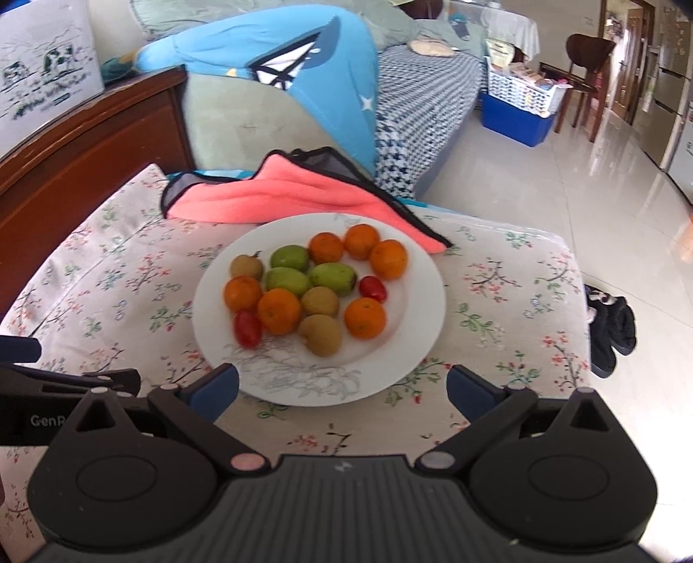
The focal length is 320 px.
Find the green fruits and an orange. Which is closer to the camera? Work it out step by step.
Green fruits: at (288, 279), depth ~ 24.4 cm
Orange: at (365, 317), depth ~ 22.2 cm
Comparison: 22.2 < 24.4
Closer: orange
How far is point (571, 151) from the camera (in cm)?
137.8
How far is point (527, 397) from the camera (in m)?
0.08
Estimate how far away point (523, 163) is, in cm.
119.8
